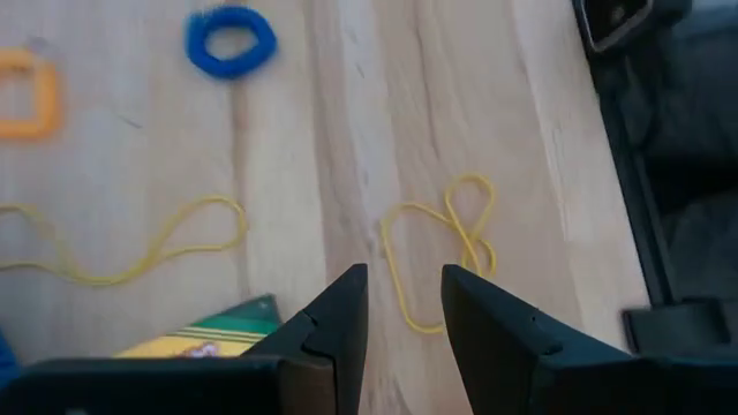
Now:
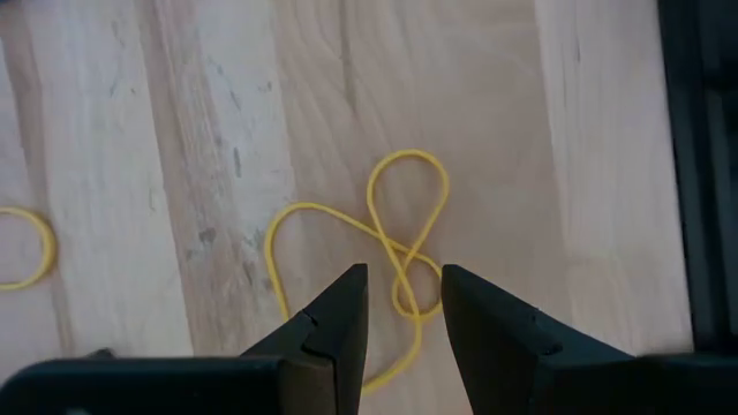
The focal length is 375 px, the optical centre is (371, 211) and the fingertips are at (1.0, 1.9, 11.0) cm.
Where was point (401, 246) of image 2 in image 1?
[467, 231]
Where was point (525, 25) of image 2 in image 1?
[529, 110]
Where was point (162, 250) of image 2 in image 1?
[314, 229]
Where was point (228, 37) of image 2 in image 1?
[363, 107]
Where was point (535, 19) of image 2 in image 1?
[535, 107]
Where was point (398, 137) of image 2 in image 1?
[463, 169]
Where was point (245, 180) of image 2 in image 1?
[369, 189]
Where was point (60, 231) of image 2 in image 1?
[249, 216]
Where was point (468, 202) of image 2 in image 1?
[506, 206]
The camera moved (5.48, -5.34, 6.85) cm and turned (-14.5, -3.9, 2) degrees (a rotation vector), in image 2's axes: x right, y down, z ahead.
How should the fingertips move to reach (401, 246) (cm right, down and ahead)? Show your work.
Match in image 1: (467, 231)
Lens distortion: small
With the camera's turn undone = (467, 231) rotated by (14.5, 3.9, -2) degrees = (496, 130)
Disparity in y = 130 − 246 = -116 px
Pixels from centre = 130 − 211 = -81 px
Depth = (focal length × move down − pixels from centre × move ahead) / disparity = (375 × (-5.34) − (-81) × 6.85) / (-116) = (-2002.5 − (-554.85)) / (-116) = -1447.65 / (-116) = 12.5 cm
Right of the camera = (x − centre x) × depth / focal length = (401 − 371) × 12.5 / 375 = 1.0 cm
Down from the camera = (y − centre y) × depth / focal length = (246 − 211) × 12.5 / 375 = 1.2 cm
Offset = (right, down, depth) − fingertips = (1.0, 1.2, 12.5) − (1.0, 1.9, 11.0) = (0.0, -0.7, 1.5) cm
Would the fingertips close on that exact spot? no
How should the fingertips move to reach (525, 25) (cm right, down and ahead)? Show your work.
Match in image 1: (529, 110)
Lens distortion: small
With the camera's turn undone = (529, 110) rotated by (14.5, 3.9, -2) degrees = (575, -15)
Disparity in x = 575 − 525 = 50 px
Pixels from centre = 575 − 371 = 204 px
Depth = (focal length × move right − pixels from centre × move ahead) / disparity = (375 × 5.48 − 204 × 6.85) / 50 = (2055 − 1397.4) / 50 = 657.6 / 50 = 13.2 cm
Right of the camera = (x − centre x) × depth / focal length = (525 − 371) × 13.2 / 375 = 5.4 cm
Down from the camera = (y − centre y) × depth / focal length = (25 − 211) × 13.2 / 375 = -6.5 cm
Offset = (right, down, depth) − fingertips = (5.4, -6.5, 13.2) − (1.0, 1.9, 11.0) = (4.4, -8.4, 2.2) cm
Would the fingertips close on that exact spot? no
